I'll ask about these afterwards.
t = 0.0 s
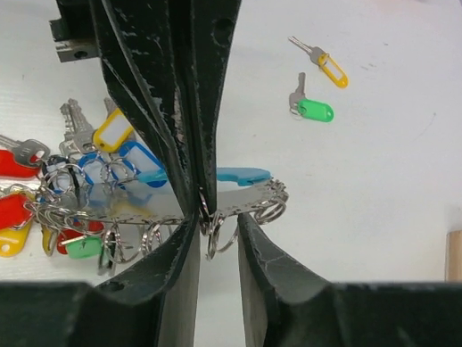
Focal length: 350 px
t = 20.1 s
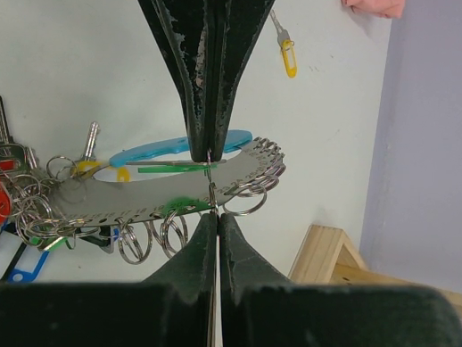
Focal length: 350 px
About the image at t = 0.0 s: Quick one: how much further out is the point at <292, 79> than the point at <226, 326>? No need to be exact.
~0.11 m

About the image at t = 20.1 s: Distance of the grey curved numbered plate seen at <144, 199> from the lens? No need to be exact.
~0.18 m

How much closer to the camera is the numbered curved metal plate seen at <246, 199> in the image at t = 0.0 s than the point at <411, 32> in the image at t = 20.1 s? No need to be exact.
0.52 m

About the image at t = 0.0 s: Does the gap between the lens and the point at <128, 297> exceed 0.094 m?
no

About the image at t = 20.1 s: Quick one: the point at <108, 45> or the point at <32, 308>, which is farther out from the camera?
the point at <108, 45>

